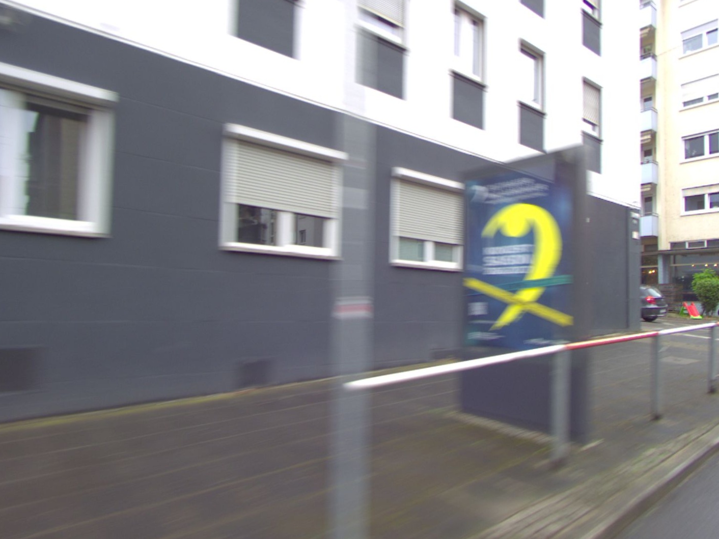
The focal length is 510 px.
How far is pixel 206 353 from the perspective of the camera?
611cm

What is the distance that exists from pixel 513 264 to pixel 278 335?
328 cm

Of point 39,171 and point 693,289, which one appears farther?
point 693,289

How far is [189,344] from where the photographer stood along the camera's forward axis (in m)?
6.03

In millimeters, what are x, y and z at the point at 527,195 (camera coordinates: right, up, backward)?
(1625, 688, -4896)

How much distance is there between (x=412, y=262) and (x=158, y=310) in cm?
409

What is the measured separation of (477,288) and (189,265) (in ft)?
11.1

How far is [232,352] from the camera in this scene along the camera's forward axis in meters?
6.36

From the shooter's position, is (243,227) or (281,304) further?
(243,227)

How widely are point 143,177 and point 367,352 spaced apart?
3.91m

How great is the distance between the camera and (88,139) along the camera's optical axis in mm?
5637

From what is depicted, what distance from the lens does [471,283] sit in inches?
211

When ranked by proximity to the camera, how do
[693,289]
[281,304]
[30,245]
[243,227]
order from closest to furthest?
[30,245] < [281,304] < [243,227] < [693,289]

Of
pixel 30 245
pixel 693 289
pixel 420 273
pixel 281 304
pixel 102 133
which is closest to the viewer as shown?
pixel 30 245

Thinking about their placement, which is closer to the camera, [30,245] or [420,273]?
[30,245]

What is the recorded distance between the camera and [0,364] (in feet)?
16.4

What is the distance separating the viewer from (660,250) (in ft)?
88.4

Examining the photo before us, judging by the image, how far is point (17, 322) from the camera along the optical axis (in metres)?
4.99

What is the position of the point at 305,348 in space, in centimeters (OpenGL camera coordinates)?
(-74, -106, -702)

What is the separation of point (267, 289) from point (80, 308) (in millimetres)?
2191

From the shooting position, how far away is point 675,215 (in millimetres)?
26903

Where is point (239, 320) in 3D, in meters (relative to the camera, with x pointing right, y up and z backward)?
(-1.52, -0.63, -6.40)

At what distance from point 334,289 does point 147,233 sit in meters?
2.73
